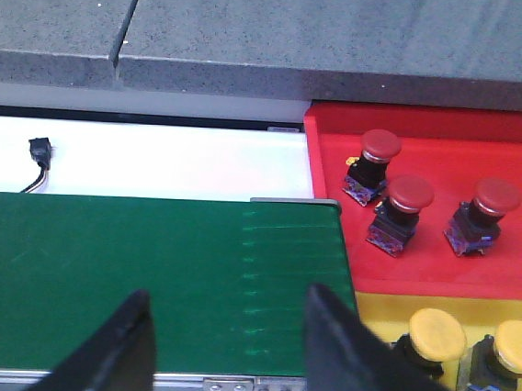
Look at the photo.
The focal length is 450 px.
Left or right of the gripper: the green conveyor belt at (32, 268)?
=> left
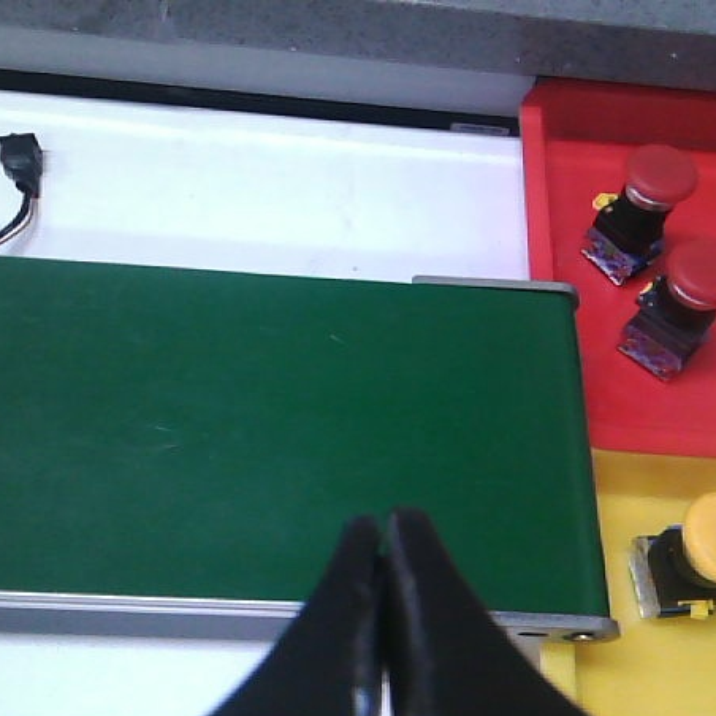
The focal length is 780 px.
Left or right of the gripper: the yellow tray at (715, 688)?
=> right
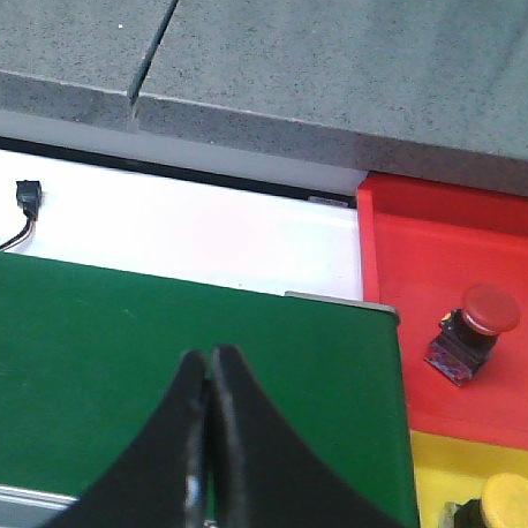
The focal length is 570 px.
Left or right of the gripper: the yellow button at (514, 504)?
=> right
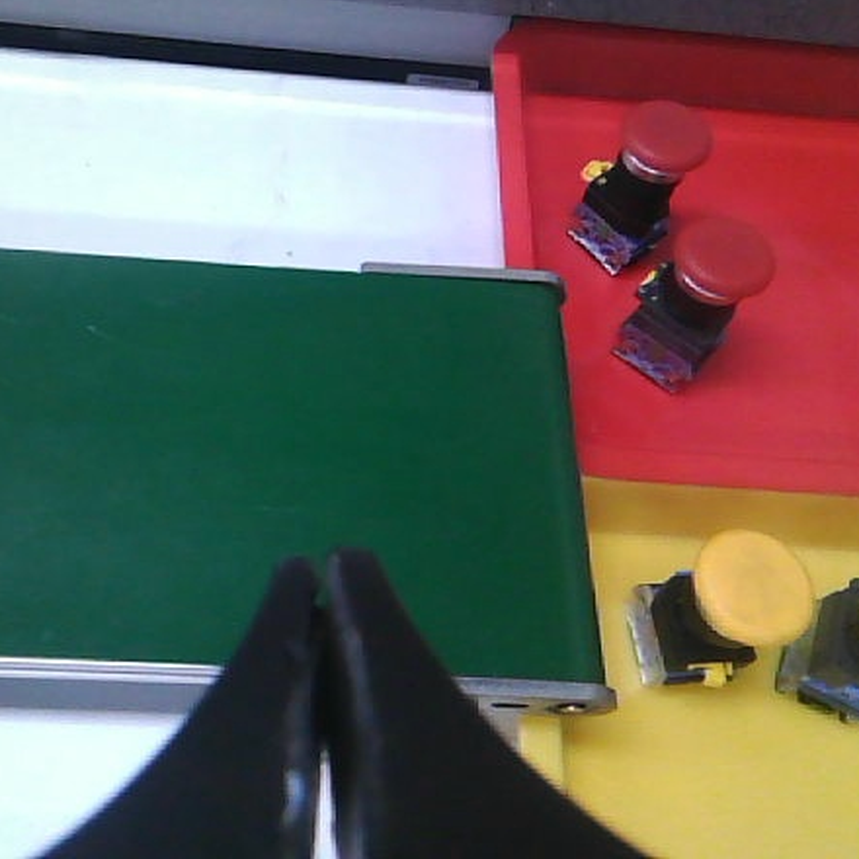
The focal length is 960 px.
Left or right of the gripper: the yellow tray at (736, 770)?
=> right
